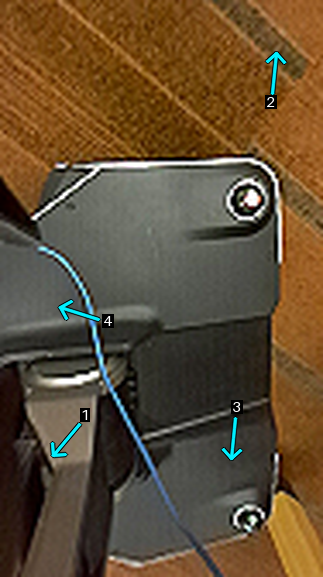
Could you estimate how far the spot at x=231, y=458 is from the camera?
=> 0.527 metres
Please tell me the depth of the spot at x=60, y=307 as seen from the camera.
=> 0.401 metres
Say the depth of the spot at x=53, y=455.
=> 0.275 metres
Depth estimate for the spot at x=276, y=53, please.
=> 0.649 metres
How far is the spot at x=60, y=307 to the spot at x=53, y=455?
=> 0.179 metres
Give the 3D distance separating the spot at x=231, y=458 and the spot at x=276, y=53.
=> 0.797 metres
